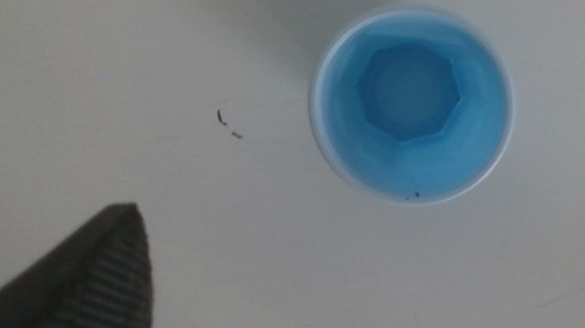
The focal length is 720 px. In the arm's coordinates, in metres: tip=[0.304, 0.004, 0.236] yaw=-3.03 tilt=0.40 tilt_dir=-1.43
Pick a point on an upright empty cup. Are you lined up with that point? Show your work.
Upright empty cup: pixel (411, 106)
Spot straight below the gripper: (371, 147)
Gap right in the image ≈ 0.018 m
Gap up in the image ≈ 0.019 m
Image right, in the arm's axes = (cos(yaw), sin(yaw)) = (cos(-3.03), sin(-3.03)) = (-0.994, -0.111)
Image up, in the arm's axes = (-sin(yaw), cos(yaw)) = (0.111, -0.994)
Move = gap right * image right + gap up * image up = 0.018 * (-0.994, -0.111) + 0.019 * (0.111, -0.994) = (-0.016, -0.021) m
New position = tip + move = (0.304, 0.004) + (-0.016, -0.021) = (0.288, -0.017) m
Length of the move = sqrt((-0.016)^2 + (-0.021)^2) = 0.026 m
Lined up (within 0.02 m)? 0.026 >= 0.02, so no
